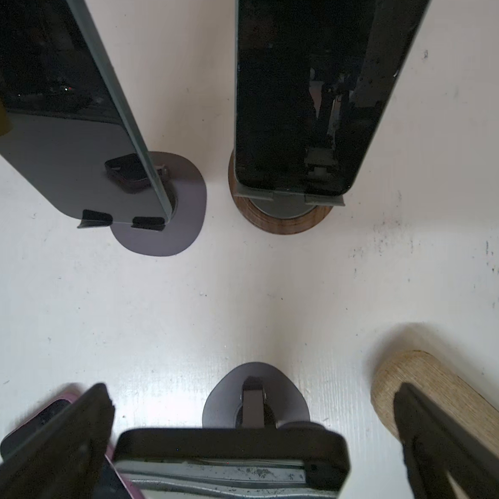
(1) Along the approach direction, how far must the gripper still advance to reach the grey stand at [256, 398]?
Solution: 8.3 centimeters
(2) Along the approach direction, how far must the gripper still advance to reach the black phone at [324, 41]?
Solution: 7.8 centimeters
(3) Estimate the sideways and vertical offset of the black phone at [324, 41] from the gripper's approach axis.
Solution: right 3.0 centimeters, up 10.3 centimeters
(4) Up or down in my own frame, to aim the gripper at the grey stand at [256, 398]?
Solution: down
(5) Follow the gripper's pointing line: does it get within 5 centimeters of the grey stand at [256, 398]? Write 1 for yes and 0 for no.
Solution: 0
